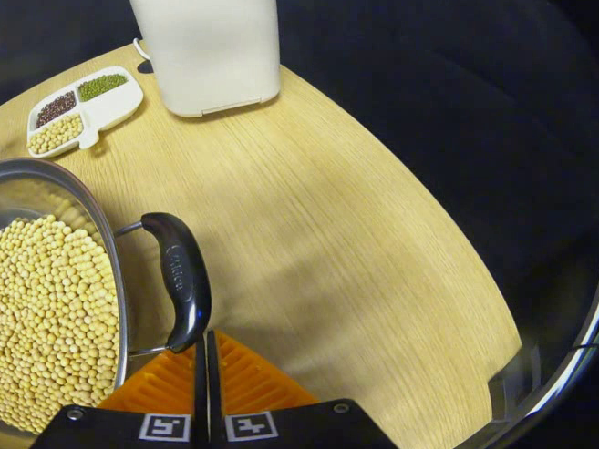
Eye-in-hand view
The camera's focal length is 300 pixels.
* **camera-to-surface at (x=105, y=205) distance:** 7.5in.
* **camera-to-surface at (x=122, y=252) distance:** 6.8in.
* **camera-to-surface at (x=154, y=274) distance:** 6.7in.
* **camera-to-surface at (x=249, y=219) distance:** 7.8in.
